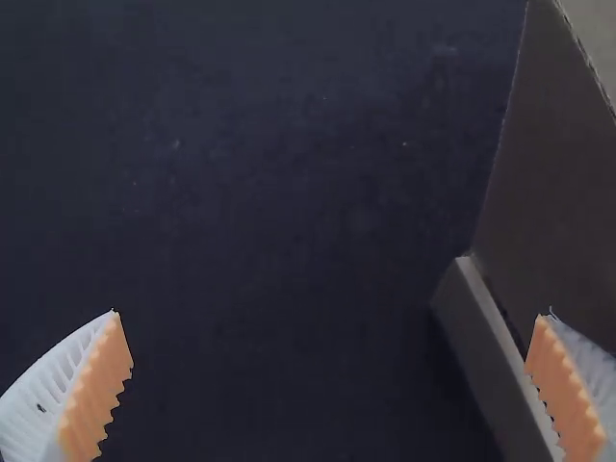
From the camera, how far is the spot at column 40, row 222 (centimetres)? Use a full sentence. The distance from the camera to the spot at column 40, row 222 is 30.5 centimetres.
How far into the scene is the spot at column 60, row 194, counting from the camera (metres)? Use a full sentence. The camera is separated from the spot at column 60, row 194 by 0.310 metres.
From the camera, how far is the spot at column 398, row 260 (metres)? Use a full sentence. Measured from the camera, the spot at column 398, row 260 is 0.282 metres away.
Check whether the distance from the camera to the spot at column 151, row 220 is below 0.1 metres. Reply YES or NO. NO
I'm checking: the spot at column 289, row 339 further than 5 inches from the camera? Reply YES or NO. YES
